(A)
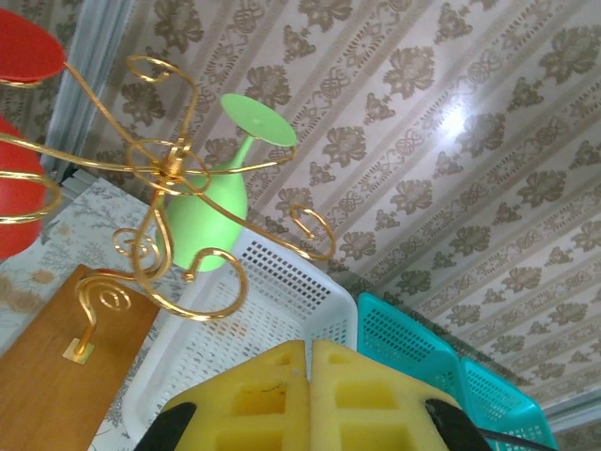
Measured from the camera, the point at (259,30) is 47.4 cm away.
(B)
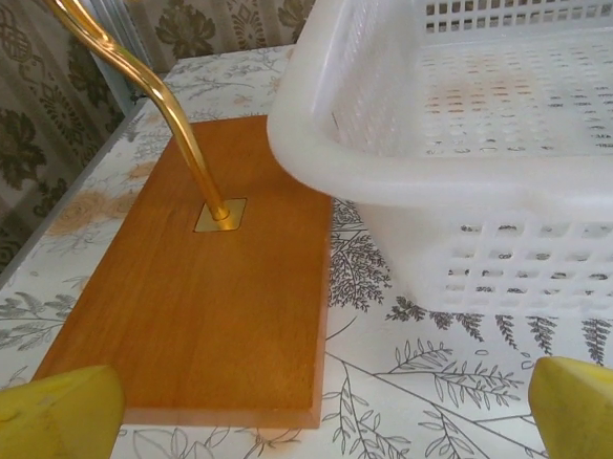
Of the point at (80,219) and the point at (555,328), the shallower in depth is the point at (555,328).
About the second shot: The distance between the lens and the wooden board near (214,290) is 18.9 cm.
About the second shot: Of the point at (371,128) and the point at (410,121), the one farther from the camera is the point at (410,121).
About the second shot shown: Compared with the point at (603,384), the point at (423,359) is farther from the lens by 9.1 cm.
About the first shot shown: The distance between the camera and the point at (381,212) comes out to 62.0 cm.
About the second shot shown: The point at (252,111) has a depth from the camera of 34.3 cm.
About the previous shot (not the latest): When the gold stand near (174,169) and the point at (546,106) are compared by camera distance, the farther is the point at (546,106).
